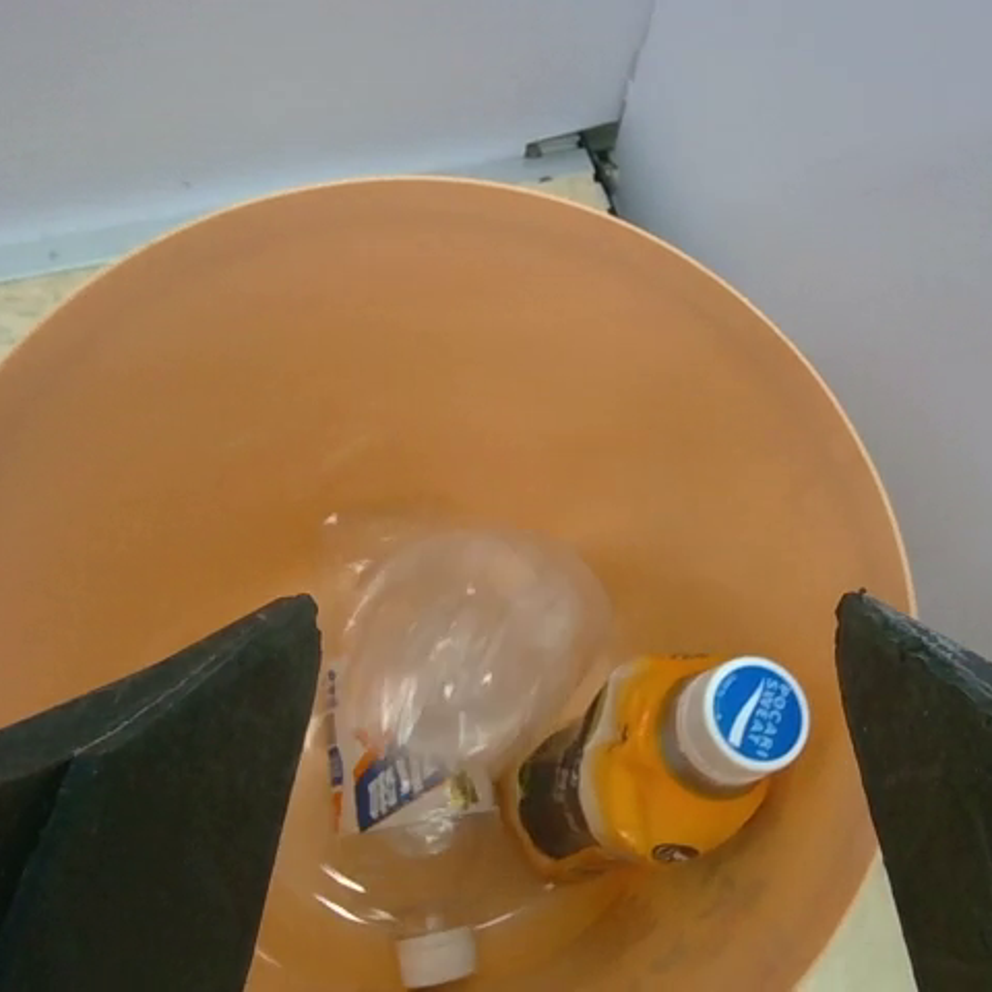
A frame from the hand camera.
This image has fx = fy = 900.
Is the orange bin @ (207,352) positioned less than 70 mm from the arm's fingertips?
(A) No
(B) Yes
(A) No

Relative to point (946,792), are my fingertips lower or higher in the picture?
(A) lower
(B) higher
(B) higher

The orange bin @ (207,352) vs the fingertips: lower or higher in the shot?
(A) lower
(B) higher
(B) higher

